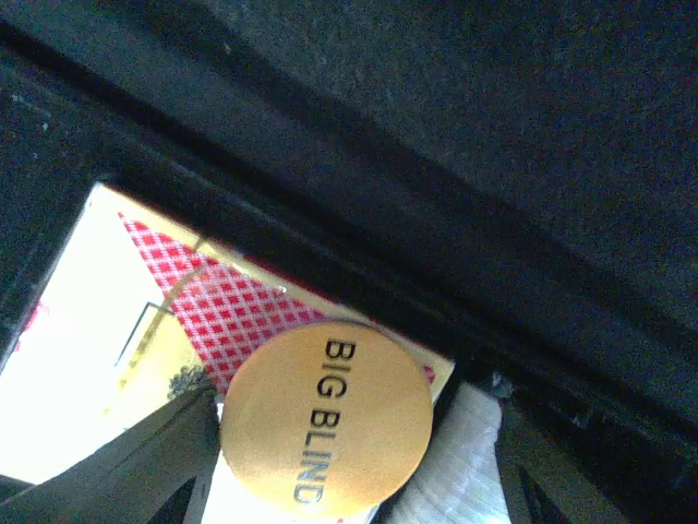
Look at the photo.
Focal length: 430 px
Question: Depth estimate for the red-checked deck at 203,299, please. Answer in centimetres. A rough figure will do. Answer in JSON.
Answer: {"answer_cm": 9}

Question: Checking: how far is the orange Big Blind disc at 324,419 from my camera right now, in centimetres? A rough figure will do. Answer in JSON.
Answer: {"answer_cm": 9}

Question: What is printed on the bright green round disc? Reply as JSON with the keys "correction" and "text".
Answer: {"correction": "The round disc is orange-gold, not bright green", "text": "BIG BLIND"}

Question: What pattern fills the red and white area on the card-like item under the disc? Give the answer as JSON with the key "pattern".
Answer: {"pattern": "checked crosshatch"}

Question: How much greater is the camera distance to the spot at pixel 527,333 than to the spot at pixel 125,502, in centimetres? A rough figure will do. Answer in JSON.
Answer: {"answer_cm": 4}

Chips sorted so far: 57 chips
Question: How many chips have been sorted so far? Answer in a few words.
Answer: 57 chips

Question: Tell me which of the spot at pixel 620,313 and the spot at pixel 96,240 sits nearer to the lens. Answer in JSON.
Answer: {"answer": "spot at pixel 96,240"}

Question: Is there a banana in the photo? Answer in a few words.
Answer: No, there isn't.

